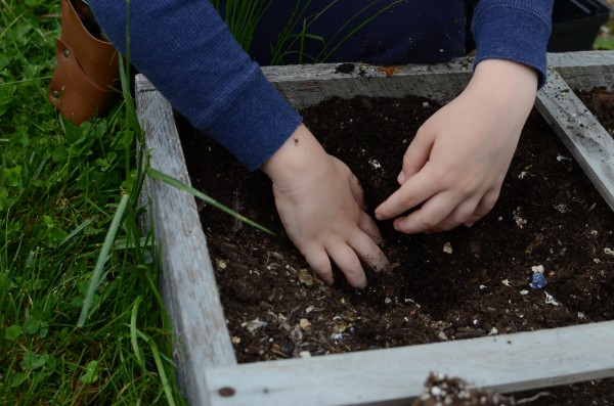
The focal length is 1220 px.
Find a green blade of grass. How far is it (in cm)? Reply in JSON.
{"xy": [102, 260], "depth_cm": 87.2}
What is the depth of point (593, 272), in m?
0.96
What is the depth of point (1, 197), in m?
1.08
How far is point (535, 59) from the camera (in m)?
0.97
